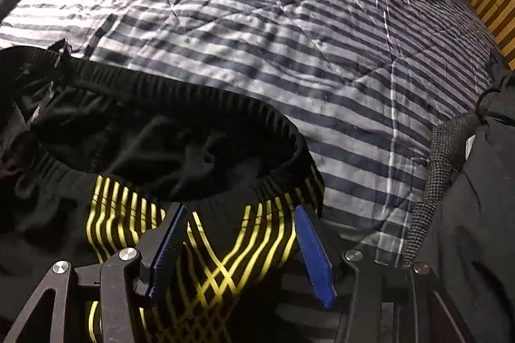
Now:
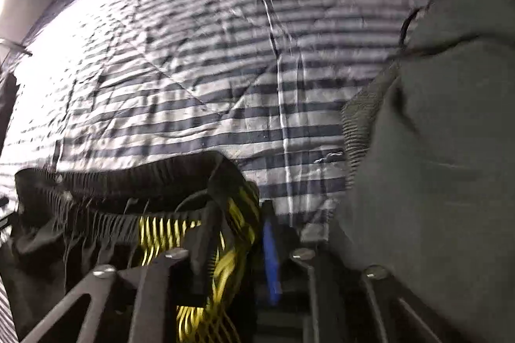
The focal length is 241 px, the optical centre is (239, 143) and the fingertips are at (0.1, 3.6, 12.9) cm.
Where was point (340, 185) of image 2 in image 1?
[421, 185]
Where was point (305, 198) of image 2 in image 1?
[399, 185]
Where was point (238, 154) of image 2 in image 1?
[358, 123]
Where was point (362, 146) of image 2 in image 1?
[448, 160]
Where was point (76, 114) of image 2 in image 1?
out of view
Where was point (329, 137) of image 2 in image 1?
[420, 144]
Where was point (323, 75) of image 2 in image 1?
[421, 96]
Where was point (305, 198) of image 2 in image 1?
[399, 184]
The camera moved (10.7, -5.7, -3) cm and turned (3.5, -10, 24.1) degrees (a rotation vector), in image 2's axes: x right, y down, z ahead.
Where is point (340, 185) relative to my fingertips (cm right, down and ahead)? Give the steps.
In image 1: (421, 185)
Lens distortion: too large to triangulate
Depth: about 15.6 cm
Right of the camera: about 7.0 cm
Down from the camera: about 3.0 cm
From the fingertips = (right, down, depth) - fingertips = (7.0, 3.0, 15.6) - (0.1, 3.6, 12.9) = (6.9, -0.6, 2.7) cm
Would closing now pinch that exact spot? no
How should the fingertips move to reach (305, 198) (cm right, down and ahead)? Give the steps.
In image 1: (399, 185)
Lens distortion: too large to triangulate
Depth: about 16.0 cm
Right of the camera: about 4.6 cm
Down from the camera: about 3.9 cm
From the fingertips = (right, down, depth) - fingertips = (4.6, 3.9, 16.0) - (0.1, 3.6, 12.9) = (4.5, 0.3, 3.1) cm
Would closing now pinch that exact spot? no
